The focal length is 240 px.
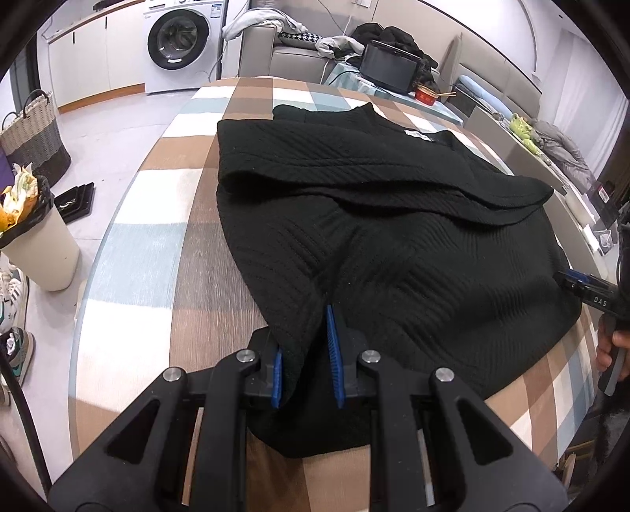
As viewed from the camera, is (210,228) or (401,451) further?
(210,228)

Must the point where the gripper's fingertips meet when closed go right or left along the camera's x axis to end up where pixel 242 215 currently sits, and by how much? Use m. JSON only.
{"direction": "left", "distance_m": 0.040}

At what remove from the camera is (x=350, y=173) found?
16.5 centimetres

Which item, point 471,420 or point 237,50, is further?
point 237,50

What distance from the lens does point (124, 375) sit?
9.1 cm

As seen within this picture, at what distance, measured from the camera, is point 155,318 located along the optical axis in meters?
0.117

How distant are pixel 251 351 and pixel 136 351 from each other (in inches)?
3.25

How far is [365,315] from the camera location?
0.416 feet

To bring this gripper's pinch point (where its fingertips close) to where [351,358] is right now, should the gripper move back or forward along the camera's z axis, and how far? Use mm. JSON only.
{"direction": "back", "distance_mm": 54}

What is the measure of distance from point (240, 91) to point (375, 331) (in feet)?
1.270

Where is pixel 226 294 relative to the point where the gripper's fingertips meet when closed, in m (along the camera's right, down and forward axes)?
(-0.048, -0.009, 0.005)

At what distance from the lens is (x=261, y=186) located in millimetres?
153

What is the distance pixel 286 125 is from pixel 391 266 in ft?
0.415

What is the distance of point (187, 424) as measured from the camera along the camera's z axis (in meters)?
0.053

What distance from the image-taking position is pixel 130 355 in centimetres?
9.9

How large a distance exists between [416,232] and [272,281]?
112 millimetres

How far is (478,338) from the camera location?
131 mm

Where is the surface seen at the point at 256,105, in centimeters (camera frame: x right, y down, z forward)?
(-7.4, -20.4, 29.1)

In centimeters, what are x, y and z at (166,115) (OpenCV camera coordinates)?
(-87.4, -83.2, 113.0)

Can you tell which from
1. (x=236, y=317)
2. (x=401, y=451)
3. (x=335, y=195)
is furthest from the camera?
(x=335, y=195)

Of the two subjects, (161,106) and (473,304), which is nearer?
(473,304)

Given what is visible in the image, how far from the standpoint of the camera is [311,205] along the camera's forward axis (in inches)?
6.06

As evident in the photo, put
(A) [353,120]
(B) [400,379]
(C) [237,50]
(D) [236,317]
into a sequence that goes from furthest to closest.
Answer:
(C) [237,50] → (A) [353,120] → (D) [236,317] → (B) [400,379]

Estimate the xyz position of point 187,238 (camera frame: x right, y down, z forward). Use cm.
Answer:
(-8.4, -0.9, 15.2)

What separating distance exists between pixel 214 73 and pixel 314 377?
6.442ft

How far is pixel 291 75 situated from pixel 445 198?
5.154 feet

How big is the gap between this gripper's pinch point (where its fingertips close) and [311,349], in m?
0.025
